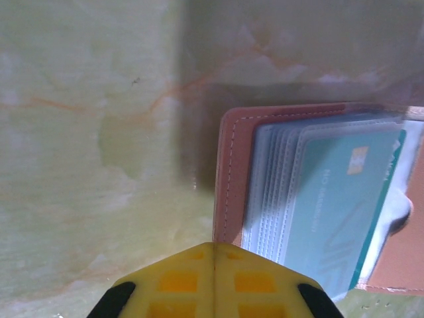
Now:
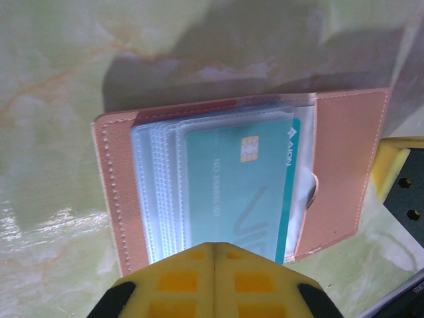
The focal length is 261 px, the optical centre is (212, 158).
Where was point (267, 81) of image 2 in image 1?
[374, 90]
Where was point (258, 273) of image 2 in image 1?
on the gripper
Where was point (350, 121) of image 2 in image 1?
out of view
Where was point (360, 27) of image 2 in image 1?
out of view
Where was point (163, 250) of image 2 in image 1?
hidden
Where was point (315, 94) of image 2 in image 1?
[415, 105]
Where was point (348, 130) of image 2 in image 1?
out of view
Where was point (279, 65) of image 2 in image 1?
[387, 74]
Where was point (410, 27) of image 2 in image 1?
out of view
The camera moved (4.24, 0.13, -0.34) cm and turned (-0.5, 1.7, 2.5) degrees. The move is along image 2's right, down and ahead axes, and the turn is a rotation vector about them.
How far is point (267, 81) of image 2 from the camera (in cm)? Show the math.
Same point in image 1: (374, 90)
Lens distortion: small
Corrected for the turn = (374, 90) rotated by (0.5, -1.7, -2.5) degrees = (361, 82)
Parallax in x = 361 - 267 = 94 px
Pixels from centre = 361 - 212 = 149 px
Depth = (focal length * move right - pixels from centre * move ahead) / parallax = (261 * 4.24 - 149 * (-0.34)) / 94 = (1106.64 - (-50.66)) / 94 = 1157.3 / 94 = 12.3 cm
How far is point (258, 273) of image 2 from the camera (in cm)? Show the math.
Same point in image 1: it moves with the camera, so can't triangulate
Depth: about 7.0 cm
